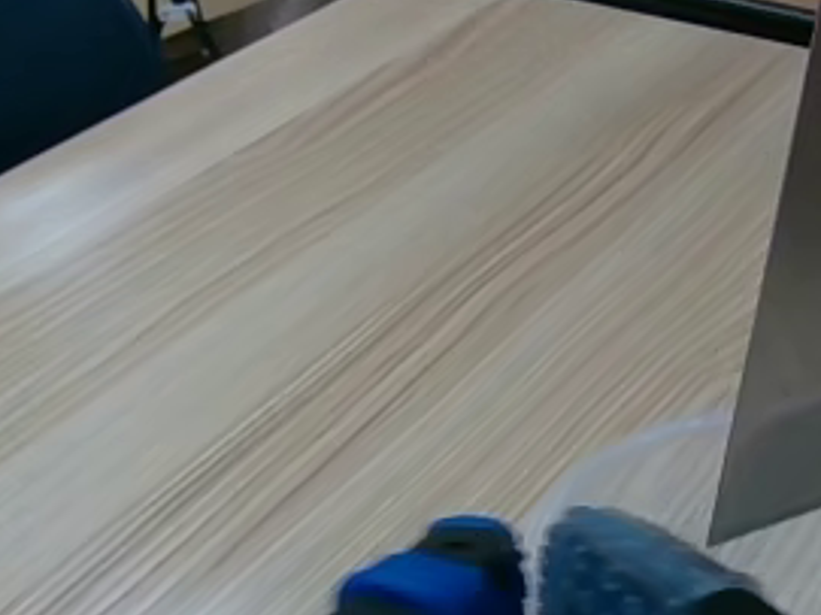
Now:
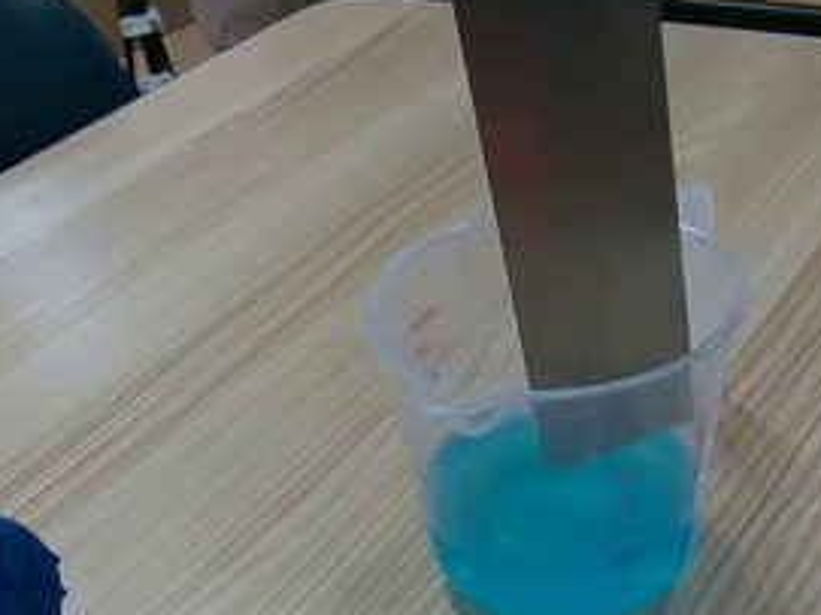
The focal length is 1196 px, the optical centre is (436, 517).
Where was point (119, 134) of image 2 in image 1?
[152, 131]
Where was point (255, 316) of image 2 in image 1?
[315, 420]
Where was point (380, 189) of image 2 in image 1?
[468, 245]
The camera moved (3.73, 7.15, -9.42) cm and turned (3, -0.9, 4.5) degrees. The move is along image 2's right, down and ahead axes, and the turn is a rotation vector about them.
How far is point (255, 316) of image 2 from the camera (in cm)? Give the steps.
In image 1: (315, 420)
Lens distortion: small
With the camera's turn undone = (315, 420) rotated by (-3, 0.9, -4.5) degrees = (329, 492)
Shift in y = 492 - 316 = 176 px
Pixels from centre = 492 - 517 = -25 px
Depth = (focal length * move down - pixels from centre * move ahead) / shift = (1196 * 7.15 - (-25) * (-9.42)) / 176 = (8551.4 - 235.5) / 176 = 8315.9 / 176 = 47.2 cm
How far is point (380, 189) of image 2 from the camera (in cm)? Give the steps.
In image 1: (468, 245)
Lens distortion: small
With the camera's turn undone = (468, 245) rotated by (-3, 0.9, -4.5) degrees = (468, 308)
Shift in y = 308 - 189 = 119 px
Pixels from centre = 308 - 517 = -209 px
Depth = (focal length * move down - pixels from centre * move ahead) / shift = (1196 * 7.15 - (-209) * (-9.42)) / 119 = (8551.4 - 1968.78) / 119 = 6582.62 / 119 = 55.3 cm
